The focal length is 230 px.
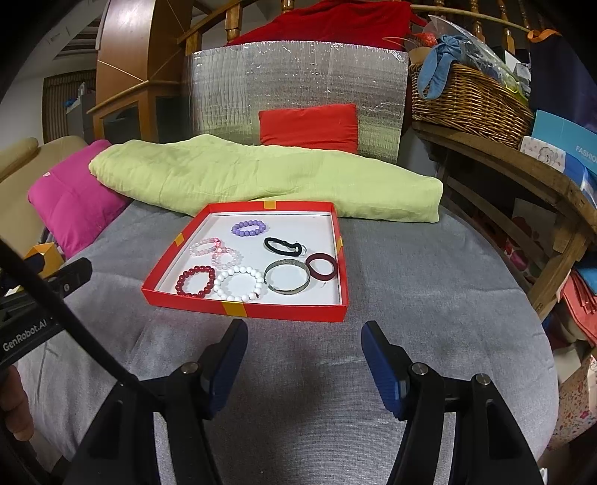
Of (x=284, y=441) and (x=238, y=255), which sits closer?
(x=284, y=441)

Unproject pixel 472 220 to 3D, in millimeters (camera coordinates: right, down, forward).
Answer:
(718, -180, 767)

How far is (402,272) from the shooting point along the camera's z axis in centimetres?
33.5

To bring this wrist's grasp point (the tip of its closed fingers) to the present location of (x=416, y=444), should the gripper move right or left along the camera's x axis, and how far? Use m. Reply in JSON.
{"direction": "right", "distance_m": 0.029}

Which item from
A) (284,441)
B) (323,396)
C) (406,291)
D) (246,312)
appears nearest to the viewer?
(284,441)

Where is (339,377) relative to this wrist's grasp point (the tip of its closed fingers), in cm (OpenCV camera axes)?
(3.4, 7.5, 7.3)

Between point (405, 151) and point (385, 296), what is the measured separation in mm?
909

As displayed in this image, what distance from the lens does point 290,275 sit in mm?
311

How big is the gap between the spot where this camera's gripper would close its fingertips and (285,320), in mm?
134

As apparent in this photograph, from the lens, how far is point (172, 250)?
32.8cm

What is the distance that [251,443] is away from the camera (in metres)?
0.148

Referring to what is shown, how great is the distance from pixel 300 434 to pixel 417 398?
0.147 m

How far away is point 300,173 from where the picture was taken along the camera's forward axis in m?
0.474

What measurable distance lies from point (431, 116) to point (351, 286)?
25.24 inches

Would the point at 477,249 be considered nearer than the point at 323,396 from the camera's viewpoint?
No

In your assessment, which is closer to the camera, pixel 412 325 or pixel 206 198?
pixel 412 325

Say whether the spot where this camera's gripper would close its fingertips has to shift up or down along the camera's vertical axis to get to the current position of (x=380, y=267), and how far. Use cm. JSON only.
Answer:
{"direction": "up", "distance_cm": 2.9}

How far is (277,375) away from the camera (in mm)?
203

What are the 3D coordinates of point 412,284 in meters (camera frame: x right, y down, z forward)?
(0.163, 0.032, 0.314)

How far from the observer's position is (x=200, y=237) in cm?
38.8

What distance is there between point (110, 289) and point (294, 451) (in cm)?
35.4

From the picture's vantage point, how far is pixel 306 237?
0.387 meters

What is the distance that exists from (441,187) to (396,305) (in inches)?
12.76

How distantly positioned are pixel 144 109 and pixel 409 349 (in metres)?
1.143

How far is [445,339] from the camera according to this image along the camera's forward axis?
0.234 m

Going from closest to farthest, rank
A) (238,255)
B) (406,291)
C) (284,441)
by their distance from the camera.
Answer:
(284,441) → (406,291) → (238,255)

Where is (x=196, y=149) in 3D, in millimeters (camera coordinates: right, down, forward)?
(-326, -351, 588)
